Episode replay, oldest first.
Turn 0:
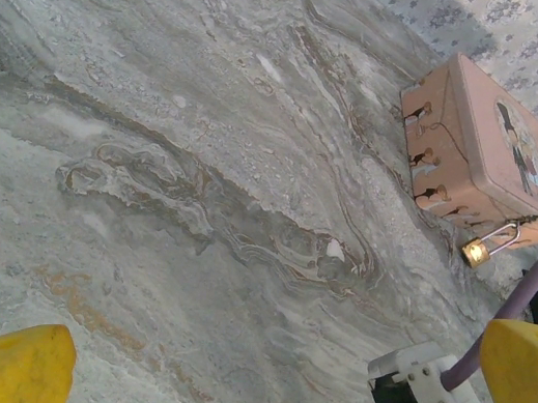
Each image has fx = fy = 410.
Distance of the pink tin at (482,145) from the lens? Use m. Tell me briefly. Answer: 0.419 metres or so.
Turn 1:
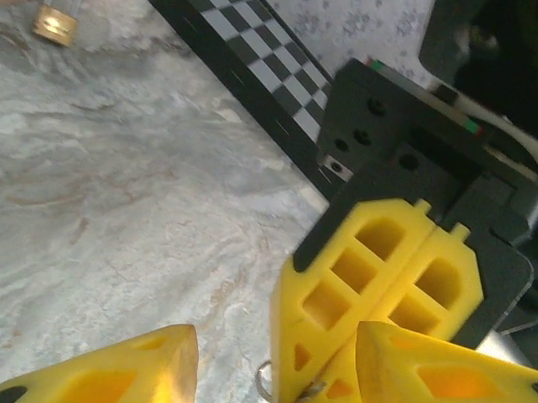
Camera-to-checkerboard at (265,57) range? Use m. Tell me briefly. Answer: Approximately 0.508 metres.
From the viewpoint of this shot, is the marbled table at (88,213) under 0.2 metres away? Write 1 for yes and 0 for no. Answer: 0
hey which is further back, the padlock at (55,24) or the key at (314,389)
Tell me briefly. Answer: My answer is the padlock.
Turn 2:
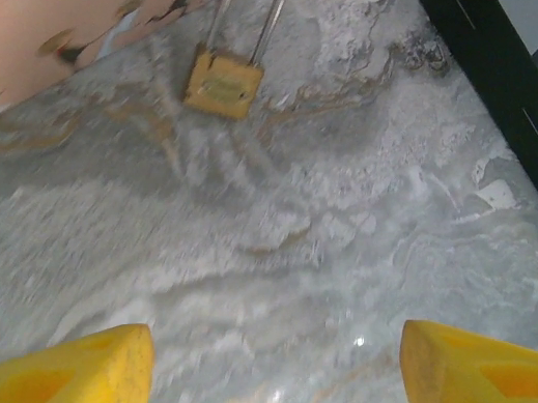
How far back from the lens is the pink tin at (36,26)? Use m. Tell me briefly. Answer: Roughly 0.114 metres from the viewpoint.
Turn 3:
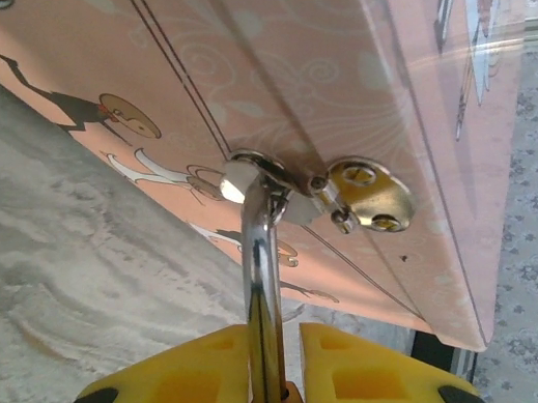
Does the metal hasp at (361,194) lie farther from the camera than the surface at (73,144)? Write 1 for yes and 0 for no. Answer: 0
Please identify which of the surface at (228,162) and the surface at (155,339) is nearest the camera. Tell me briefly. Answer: The surface at (228,162), it seems.
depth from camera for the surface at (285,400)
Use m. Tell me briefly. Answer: Approximately 0.073 metres.
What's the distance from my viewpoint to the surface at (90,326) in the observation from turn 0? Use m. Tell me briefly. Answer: It's about 0.219 metres away.
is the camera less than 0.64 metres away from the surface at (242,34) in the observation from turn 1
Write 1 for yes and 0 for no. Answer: 1
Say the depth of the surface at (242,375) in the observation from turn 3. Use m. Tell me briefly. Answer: Somewhere near 0.069 metres.
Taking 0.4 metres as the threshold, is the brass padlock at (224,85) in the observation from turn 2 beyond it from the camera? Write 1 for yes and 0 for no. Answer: 0
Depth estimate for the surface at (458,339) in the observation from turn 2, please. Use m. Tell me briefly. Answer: Depth: 0.080 metres.
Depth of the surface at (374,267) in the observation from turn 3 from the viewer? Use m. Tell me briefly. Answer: Looks like 0.109 metres.
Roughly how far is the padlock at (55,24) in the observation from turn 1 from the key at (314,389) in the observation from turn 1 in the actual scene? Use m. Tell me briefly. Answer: Roughly 0.358 metres.
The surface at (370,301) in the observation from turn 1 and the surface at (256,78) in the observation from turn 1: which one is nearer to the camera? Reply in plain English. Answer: The surface at (370,301) in the observation from turn 1, it seems.
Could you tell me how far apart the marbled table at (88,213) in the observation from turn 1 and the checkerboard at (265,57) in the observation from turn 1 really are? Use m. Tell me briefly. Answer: Straight line: 0.312 metres.
